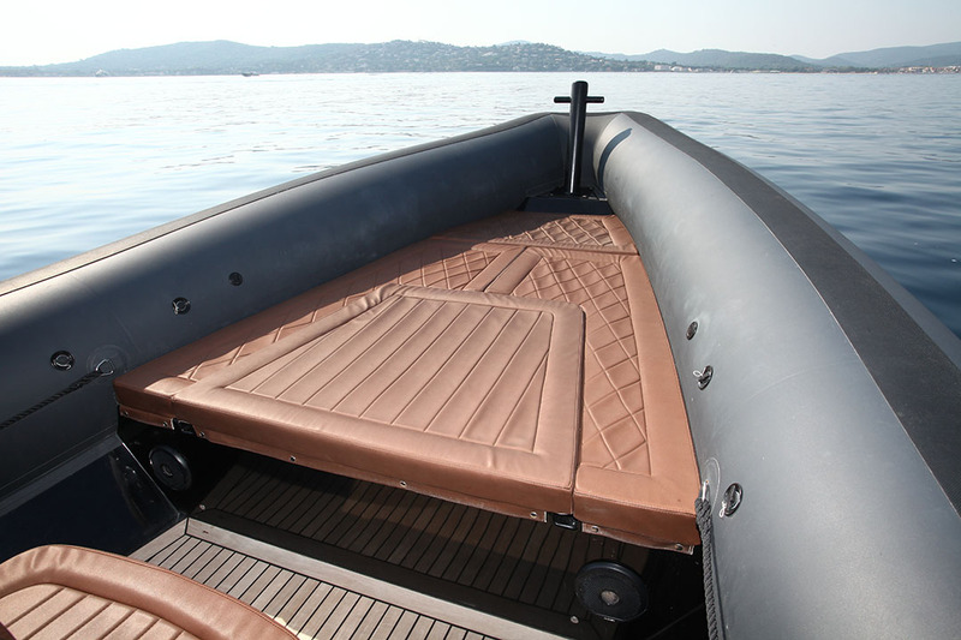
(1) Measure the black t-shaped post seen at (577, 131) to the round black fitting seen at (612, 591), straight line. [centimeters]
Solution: Measured point to point, the black t-shaped post seen at (577, 131) and the round black fitting seen at (612, 591) are 249 centimeters apart.
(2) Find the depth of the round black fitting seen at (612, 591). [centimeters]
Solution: As far as I can tell, the round black fitting seen at (612, 591) is 133 centimeters from the camera.
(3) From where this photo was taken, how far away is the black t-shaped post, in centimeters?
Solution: The camera depth at the black t-shaped post is 325 centimeters.
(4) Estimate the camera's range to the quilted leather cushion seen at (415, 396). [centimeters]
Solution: From where the picture was taken, the quilted leather cushion seen at (415, 396) is about 150 centimeters away.
